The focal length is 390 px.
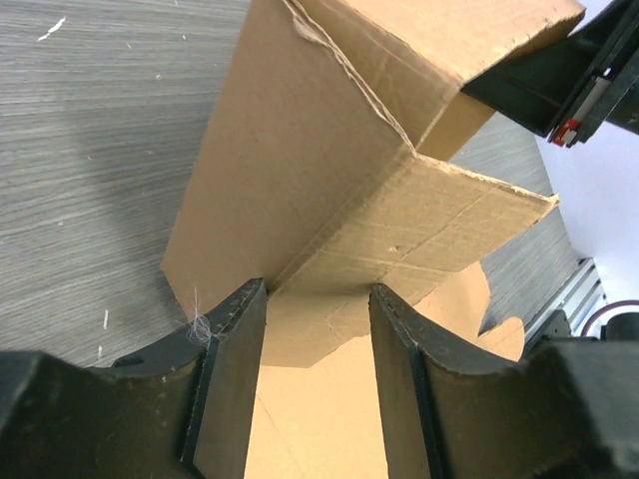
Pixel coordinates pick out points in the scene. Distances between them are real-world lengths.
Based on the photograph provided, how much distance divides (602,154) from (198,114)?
68.6 centimetres

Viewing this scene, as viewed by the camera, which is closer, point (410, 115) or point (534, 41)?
point (410, 115)

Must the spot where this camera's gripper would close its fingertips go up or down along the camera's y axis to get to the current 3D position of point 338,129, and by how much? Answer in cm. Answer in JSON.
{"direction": "up", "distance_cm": 4.6}

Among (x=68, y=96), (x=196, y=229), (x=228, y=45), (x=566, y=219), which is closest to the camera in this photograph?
(x=196, y=229)

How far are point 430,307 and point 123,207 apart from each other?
28.8 cm

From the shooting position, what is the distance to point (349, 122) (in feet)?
0.328

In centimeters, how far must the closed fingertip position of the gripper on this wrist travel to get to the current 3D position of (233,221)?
4.2

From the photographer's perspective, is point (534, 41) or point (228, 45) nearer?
point (534, 41)

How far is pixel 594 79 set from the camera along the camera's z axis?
0.252m

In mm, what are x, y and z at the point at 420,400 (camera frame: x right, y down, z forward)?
(19, 30, 74)

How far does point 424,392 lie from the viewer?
2.82 inches

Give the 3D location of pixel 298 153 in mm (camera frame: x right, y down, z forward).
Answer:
(-7, -27, 118)

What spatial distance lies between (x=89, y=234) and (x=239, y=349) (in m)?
0.164

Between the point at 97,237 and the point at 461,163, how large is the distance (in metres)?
0.415

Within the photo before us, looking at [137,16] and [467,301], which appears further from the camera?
[467,301]

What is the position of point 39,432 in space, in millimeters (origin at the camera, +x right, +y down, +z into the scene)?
(-26, 18, 36)

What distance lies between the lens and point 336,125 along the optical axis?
10.3 centimetres

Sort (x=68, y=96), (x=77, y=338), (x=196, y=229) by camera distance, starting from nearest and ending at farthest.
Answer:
(x=196, y=229) < (x=77, y=338) < (x=68, y=96)

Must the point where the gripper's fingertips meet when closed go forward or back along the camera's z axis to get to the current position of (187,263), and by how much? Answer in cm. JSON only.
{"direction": "forward", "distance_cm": 5.5}

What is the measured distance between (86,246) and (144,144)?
75mm

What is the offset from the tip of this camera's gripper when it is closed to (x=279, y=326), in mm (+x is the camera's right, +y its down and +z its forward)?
(-15, 19, 18)

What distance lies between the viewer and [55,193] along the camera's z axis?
213mm

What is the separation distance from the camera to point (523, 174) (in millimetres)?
599

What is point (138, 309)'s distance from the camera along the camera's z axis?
22.7 cm

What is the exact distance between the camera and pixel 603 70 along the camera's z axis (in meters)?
0.251

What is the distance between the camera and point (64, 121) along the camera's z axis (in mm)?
223

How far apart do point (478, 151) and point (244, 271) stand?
45.7 cm
